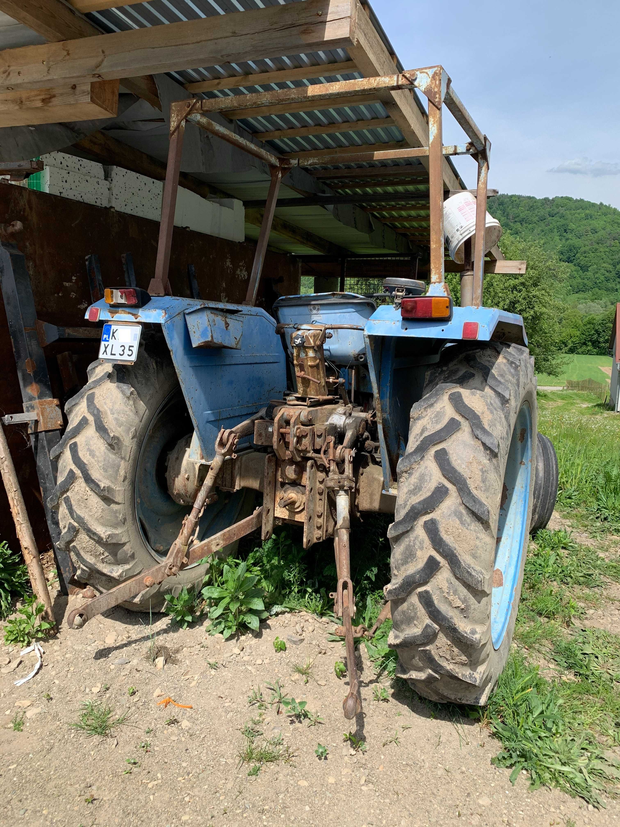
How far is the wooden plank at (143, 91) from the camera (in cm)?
336.5
